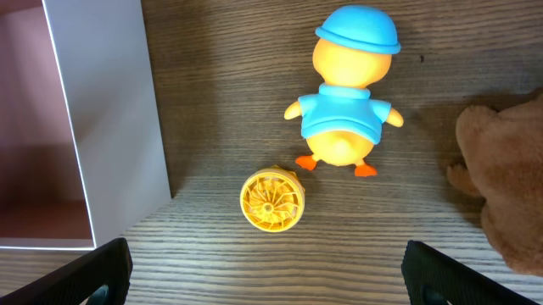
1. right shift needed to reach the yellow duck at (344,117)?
Yep.
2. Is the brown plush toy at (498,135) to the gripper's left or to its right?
Right.
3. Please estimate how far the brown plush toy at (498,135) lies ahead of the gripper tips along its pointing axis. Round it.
About 7 centimetres.
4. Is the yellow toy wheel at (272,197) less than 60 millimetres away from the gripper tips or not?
Nope.
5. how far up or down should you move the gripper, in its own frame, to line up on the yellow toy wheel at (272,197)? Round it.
5 centimetres down.
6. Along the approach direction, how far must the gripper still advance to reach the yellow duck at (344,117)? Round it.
About 10 centimetres.
